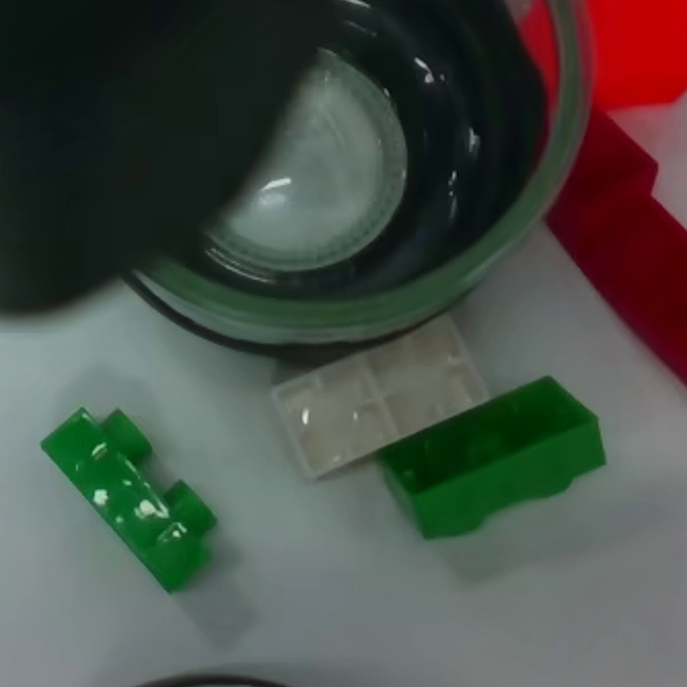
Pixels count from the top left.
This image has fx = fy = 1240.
The camera sees the green block seen at [519, 445] at a depth of 19.9 centimeters.
The true length of the green block seen at [519, 445], not its pixel size, is 3.3 centimeters.
The green block seen at [519, 445] is roughly 1.7 centimeters across.
